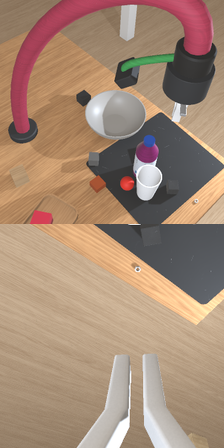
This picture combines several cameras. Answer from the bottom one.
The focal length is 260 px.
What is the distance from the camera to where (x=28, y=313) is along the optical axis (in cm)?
156.9

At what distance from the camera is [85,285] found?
4.655 ft

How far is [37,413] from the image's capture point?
221.1 cm

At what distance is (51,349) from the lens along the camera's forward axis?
174.1cm

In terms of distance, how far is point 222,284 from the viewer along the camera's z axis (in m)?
0.475

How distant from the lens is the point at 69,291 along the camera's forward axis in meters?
1.451

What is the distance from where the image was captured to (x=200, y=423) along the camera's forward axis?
2226 millimetres

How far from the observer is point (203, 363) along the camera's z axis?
68.81 inches
